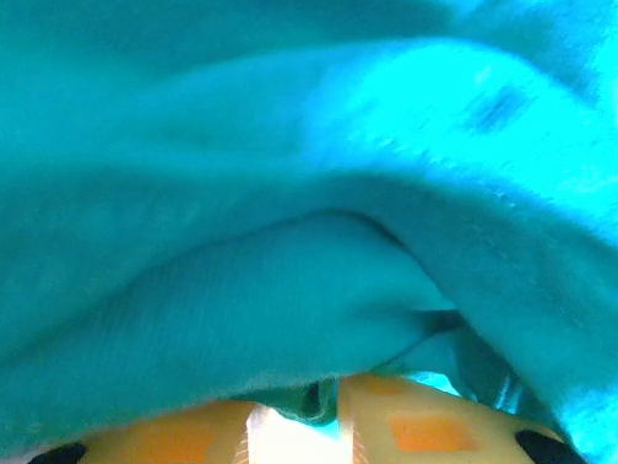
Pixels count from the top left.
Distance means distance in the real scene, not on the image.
(1) distance the spot at pixel (296, 61) and the spot at pixel (459, 239)
Solution: approximately 38 millimetres
(2) What is the true 3D distance from the spot at pixel (217, 9) to the spot at pixel (271, 286)?
Solution: approximately 42 millimetres
(3) Where along the depth axis is the spot at pixel (459, 239), counting from the camera?
Solution: approximately 79 millimetres
(4) How distant is the spot at pixel (45, 232) from the spot at pixel (583, 361)?
Solution: approximately 79 millimetres
(5) How much distance separates the camera from the spot at pixel (217, 9)?
Solution: approximately 69 millimetres
